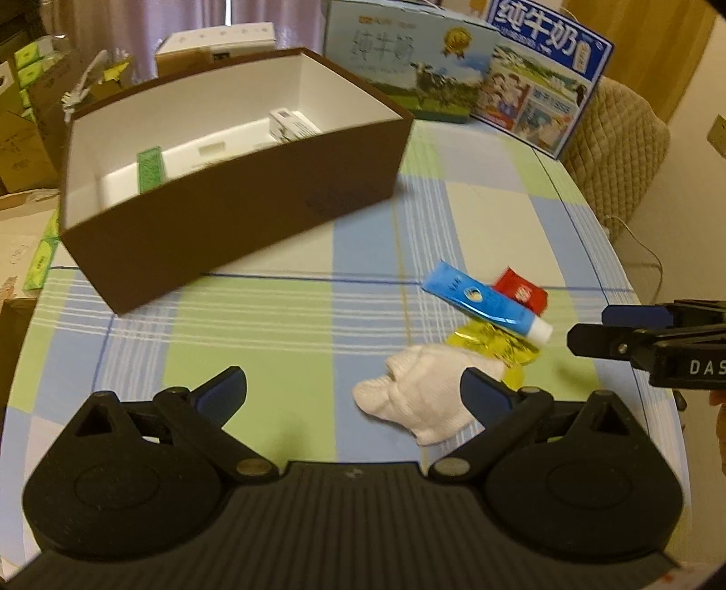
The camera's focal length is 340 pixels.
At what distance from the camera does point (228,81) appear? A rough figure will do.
Approximately 381 mm

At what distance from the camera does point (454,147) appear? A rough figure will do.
Approximately 502 mm

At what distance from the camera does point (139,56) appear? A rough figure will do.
Approximately 1001 mm

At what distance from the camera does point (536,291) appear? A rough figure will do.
Approximately 329 mm

